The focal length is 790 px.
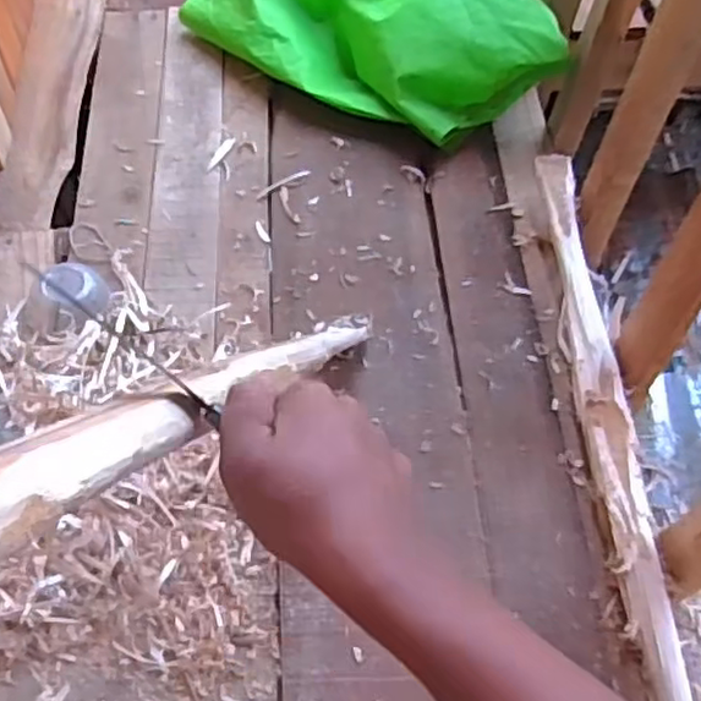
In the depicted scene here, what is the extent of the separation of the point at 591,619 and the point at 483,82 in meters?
0.62

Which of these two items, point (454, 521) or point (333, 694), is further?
point (454, 521)

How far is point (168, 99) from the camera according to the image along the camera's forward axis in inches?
42.13

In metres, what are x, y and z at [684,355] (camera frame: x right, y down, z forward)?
(0.544, 0.011, 1.368)

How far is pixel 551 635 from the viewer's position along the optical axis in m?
0.72

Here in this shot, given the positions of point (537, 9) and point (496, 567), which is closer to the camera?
point (496, 567)

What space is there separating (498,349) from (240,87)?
517 mm

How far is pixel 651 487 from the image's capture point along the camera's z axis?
131.9 cm

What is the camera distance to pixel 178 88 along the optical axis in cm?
108.3

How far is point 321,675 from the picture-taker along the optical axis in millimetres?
669

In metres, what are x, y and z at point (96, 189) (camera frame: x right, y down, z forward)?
(-0.326, -0.206, 0.984)

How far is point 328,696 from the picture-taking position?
2.171 feet

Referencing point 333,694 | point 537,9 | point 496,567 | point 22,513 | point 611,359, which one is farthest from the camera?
point 537,9

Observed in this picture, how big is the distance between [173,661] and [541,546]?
0.36 meters

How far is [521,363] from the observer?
2.833 feet

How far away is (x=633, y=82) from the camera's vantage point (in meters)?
0.84

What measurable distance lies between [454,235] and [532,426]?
0.868ft

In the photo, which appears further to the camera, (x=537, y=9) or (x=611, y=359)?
(x=537, y=9)

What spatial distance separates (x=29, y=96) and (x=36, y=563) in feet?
2.29

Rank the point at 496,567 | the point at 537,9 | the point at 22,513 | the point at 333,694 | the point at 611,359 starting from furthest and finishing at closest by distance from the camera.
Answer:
the point at 537,9 > the point at 611,359 > the point at 496,567 > the point at 333,694 > the point at 22,513

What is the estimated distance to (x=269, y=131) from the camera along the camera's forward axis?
3.417 ft

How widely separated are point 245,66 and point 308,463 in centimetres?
87.0

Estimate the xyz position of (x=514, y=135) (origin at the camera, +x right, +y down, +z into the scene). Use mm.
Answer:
(211, -282, 1081)
